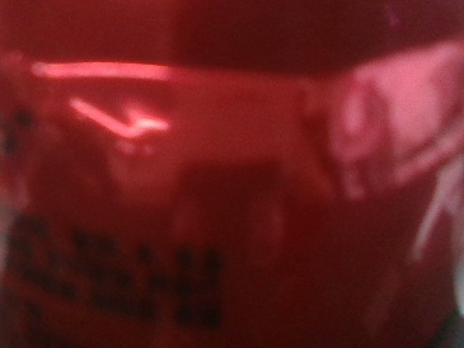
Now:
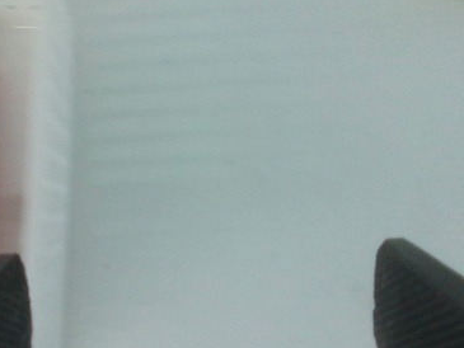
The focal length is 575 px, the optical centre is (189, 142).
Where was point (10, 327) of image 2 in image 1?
on the gripper
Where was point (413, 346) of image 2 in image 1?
on the gripper
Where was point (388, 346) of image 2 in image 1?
on the gripper
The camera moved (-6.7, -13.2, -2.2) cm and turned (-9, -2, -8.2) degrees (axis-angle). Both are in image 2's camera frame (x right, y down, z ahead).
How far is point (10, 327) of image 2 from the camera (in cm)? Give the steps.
Match in image 1: it moves with the camera, so can't triangulate
Estimated depth ≈ 10.5 cm
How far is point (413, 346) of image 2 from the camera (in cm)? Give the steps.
Match in image 1: it moves with the camera, so can't triangulate
Estimated depth ≈ 10.2 cm
